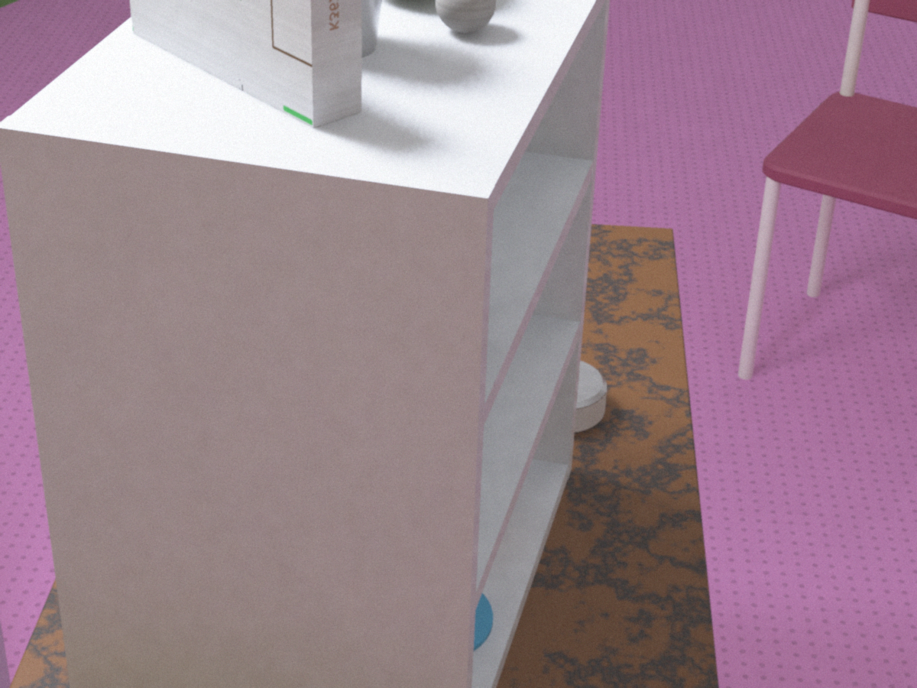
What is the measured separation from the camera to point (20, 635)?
2.504 metres

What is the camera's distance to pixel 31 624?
99.45 inches

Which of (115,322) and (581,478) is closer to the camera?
(115,322)

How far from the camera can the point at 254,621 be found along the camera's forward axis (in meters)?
1.079

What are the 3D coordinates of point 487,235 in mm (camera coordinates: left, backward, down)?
(-16, -887, -59)

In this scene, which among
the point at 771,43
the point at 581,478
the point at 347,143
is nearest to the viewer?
the point at 347,143

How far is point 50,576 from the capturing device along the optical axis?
262.2cm

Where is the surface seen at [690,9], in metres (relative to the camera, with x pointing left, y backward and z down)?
(-0.699, -4.899, -1.007)

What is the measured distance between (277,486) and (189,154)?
225 millimetres

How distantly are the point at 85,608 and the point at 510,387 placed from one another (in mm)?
353

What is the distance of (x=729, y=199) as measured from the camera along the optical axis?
12.582 ft

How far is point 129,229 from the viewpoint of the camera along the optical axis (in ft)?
3.087

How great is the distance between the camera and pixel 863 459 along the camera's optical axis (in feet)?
9.720

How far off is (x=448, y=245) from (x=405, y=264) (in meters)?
0.029

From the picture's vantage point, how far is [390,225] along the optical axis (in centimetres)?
89.5

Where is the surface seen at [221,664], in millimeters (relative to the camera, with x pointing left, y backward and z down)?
(161, -1107, 218)

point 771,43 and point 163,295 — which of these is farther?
point 771,43

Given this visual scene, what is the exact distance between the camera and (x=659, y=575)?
1.306 m

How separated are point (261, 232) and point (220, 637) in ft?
1.042

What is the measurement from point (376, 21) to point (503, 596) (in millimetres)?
467

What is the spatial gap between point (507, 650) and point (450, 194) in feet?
1.522

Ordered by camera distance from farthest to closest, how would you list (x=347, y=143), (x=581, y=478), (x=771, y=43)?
(x=771, y=43) → (x=581, y=478) → (x=347, y=143)

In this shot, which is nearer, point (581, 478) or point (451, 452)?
point (451, 452)
